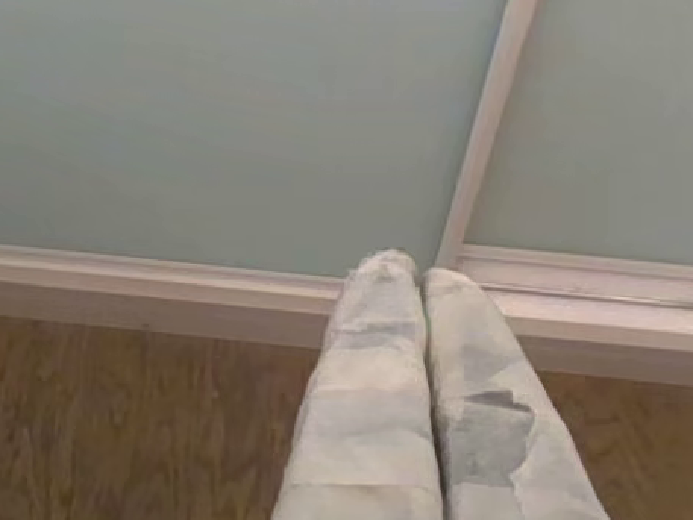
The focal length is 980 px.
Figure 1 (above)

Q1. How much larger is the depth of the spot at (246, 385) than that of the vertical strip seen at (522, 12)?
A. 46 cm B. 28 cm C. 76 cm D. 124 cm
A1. B.

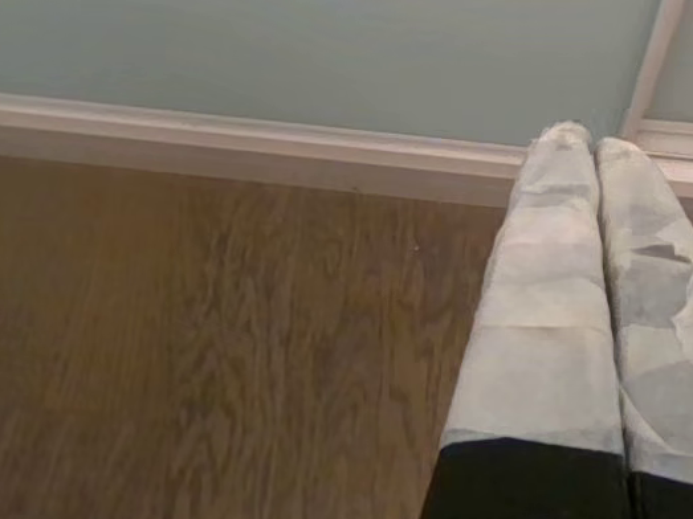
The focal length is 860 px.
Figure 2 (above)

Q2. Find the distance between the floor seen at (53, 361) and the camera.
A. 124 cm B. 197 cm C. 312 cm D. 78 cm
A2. D.

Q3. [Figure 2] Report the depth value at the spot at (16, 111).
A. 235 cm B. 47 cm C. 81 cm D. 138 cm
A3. C.

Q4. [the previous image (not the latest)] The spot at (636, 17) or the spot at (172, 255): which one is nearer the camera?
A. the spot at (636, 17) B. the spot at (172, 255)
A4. A.

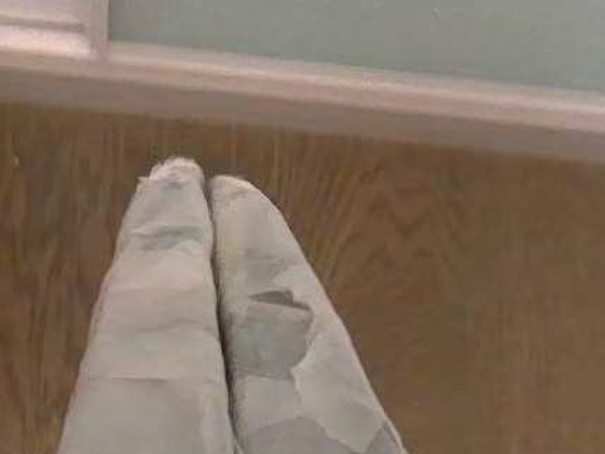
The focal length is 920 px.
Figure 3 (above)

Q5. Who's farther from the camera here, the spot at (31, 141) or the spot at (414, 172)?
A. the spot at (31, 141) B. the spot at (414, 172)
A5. B.

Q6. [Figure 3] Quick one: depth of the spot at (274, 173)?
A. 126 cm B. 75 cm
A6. B.

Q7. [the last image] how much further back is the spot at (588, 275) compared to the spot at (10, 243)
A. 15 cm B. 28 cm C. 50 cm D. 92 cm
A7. A.

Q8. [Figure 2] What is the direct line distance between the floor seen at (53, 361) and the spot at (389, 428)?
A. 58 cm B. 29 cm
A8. B.

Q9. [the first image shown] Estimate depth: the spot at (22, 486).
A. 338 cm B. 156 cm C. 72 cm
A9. C.

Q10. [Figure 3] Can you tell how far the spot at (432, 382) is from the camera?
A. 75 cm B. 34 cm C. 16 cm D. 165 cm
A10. A.

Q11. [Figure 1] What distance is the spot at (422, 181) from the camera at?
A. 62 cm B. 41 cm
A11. A.

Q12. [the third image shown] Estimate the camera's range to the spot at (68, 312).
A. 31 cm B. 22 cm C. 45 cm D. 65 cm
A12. D.

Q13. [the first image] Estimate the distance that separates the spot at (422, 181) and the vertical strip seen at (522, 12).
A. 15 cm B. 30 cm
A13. A.

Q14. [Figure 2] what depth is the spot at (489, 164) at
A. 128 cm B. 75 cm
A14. B.

